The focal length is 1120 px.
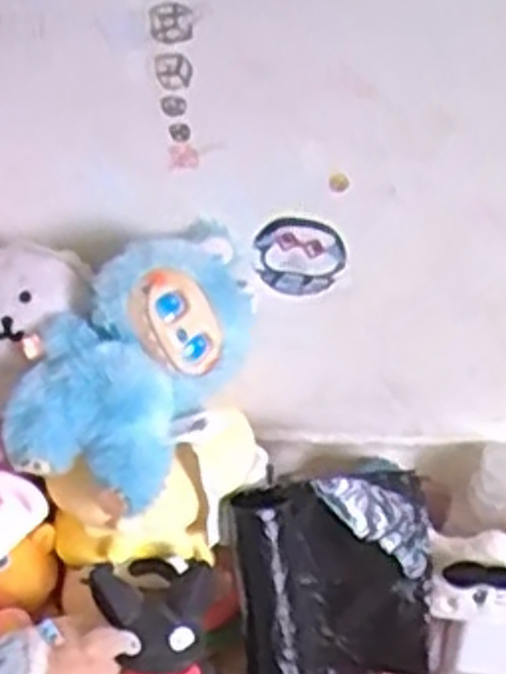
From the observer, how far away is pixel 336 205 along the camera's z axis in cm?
58.5

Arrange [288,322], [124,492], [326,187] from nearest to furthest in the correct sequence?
[124,492]
[326,187]
[288,322]

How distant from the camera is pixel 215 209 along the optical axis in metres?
0.59

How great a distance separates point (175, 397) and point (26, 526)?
0.11 metres

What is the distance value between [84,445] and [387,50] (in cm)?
22.7

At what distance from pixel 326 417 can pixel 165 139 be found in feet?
0.66

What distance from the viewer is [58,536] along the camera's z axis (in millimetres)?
596

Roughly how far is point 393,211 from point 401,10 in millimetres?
102

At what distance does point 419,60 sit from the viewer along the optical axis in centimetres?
53.3

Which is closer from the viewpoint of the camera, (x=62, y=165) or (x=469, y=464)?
(x=62, y=165)

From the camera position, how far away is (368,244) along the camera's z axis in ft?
1.98

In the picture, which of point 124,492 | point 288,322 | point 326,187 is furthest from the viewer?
point 288,322

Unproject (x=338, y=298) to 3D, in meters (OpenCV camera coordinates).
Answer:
(0.046, -0.020, 0.627)

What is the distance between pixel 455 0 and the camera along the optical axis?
518 mm

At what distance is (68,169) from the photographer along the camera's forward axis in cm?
59.1

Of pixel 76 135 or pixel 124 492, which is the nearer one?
pixel 124 492

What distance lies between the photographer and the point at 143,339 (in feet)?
1.82

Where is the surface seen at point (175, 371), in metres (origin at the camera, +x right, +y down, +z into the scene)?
(-0.039, 0.017, 0.564)

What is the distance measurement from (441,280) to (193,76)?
0.17 m

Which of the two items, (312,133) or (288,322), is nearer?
(312,133)

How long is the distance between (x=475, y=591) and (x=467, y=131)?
0.24 m

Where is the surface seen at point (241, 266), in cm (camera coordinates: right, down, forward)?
(-0.7, -3.7, 61.2)

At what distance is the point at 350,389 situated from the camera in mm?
666
